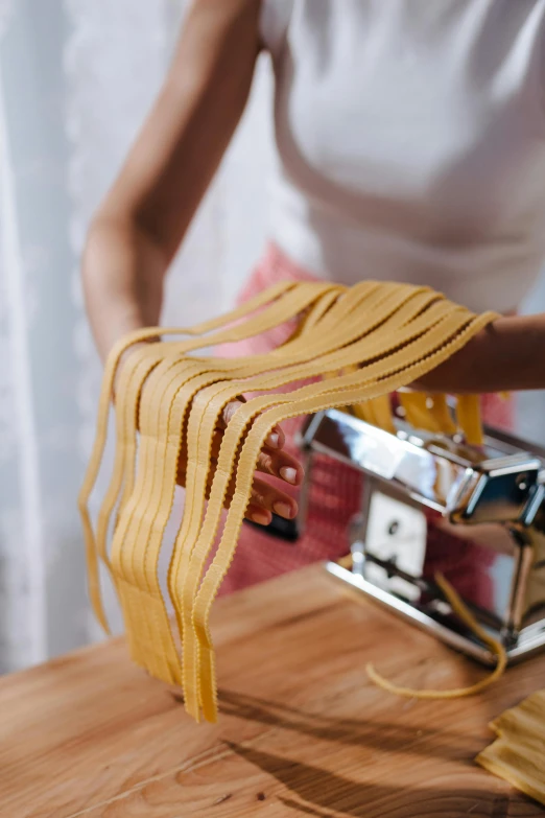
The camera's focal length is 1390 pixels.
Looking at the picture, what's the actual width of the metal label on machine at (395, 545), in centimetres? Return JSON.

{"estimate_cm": 4.8}

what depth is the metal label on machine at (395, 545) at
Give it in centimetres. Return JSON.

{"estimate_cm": 113.2}

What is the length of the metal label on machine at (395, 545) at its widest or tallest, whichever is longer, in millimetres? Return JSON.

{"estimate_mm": 80}

